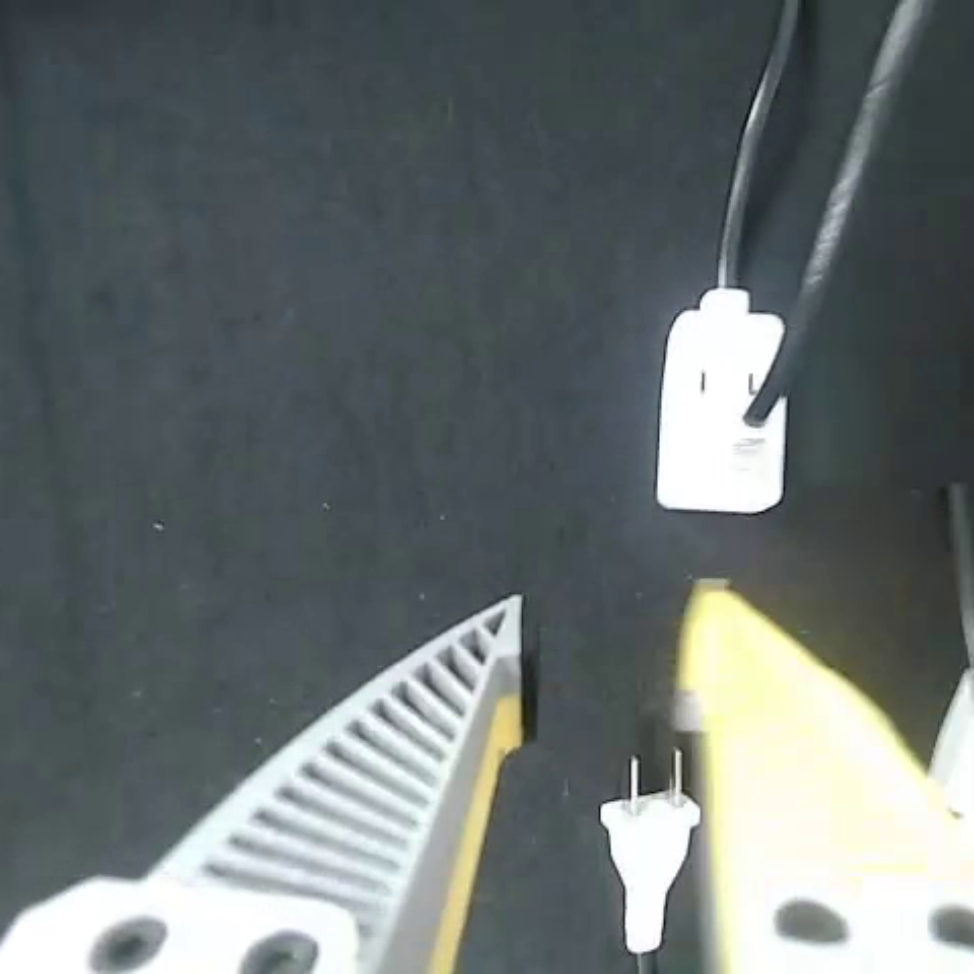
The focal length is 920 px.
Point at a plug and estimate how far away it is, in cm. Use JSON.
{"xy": [650, 826], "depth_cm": 23.3}
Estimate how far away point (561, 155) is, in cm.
24.8
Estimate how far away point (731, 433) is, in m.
0.22
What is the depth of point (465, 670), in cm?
11.3
